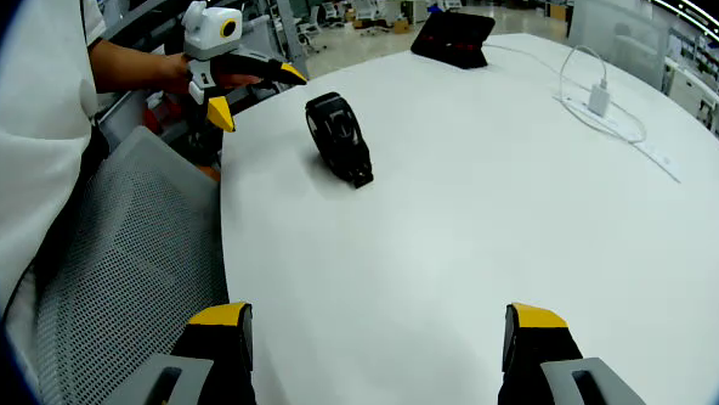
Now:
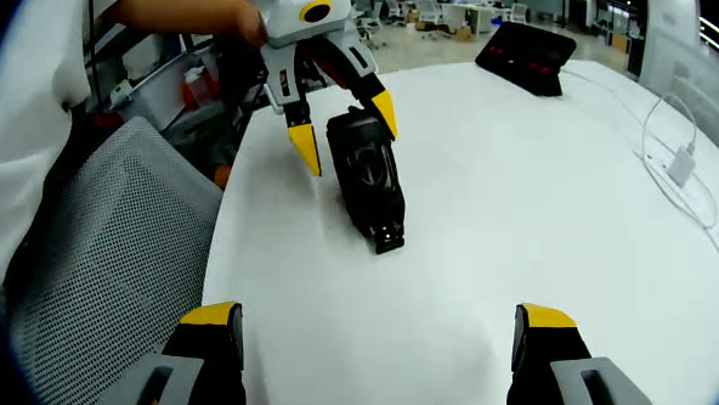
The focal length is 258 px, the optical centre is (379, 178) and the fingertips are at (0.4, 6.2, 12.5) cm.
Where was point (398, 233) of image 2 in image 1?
[368, 170]
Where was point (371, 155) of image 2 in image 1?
[342, 117]
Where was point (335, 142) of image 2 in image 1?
[316, 114]
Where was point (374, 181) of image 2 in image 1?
[347, 134]
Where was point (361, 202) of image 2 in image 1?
[337, 155]
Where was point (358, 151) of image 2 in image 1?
[333, 115]
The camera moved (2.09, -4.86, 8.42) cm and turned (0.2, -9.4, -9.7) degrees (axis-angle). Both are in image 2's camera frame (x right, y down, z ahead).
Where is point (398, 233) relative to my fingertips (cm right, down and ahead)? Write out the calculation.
Same point in image 1: (368, 170)
Lens distortion: small
Without the rotation = (368, 170) rotated by (-0.2, 9.4, 9.7) degrees = (412, 173)
Disparity in y = 173 - 233 = -60 px
Pixels from centre = 173 - 178 = -5 px
Depth = (focal length × move down - pixels from centre × move ahead) / disparity = (258 × (-4.86) - (-5) × 8.42) / (-60) = (-1253.88 - (-42.1)) / (-60) = -1211.78 / (-60) = 20.2 cm
Right of the camera = (x - centre x) × depth / focal length = (398 - 379) × 20.2 / 258 = 1.5 cm
Down from the camera = (y - centre y) × depth / focal length = (233 - 178) × 20.2 / 258 = 4.3 cm
Offset = (right, down, depth) - fingertips = (1.5, 4.3, 20.2) - (0.4, 6.2, 12.5) = (1.1, -1.9, 7.7) cm
If I closed now, would that point be between the fingertips? no
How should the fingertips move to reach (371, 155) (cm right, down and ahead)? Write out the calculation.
Same point in image 1: (342, 117)
Lens distortion: small
Without the rotation = (342, 117) rotated by (-0.2, 9.4, 9.7) degrees = (395, 117)
Disparity in y = 117 - 155 = -38 px
Pixels from centre = 117 - 178 = -61 px
Depth = (focal length × move down - pixels from centre × move ahead) / disparity = (258 × (-4.86) - (-61) × 8.42) / (-38) = (-1253.88 - (-513.62)) / (-38) = -740.26 / (-38) = 19.5 cm
Right of the camera = (x - centre x) × depth / focal length = (371 - 379) × 19.5 / 258 = -0.6 cm
Down from the camera = (y - centre y) × depth / focal length = (155 - 178) × 19.5 / 258 = -1.7 cm
Offset = (right, down, depth) - fingertips = (-0.6, -1.7, 19.5) - (0.4, 6.2, 12.5) = (-1.0, -7.9, 7.0) cm
If I closed now, would that point be between the fingertips? no
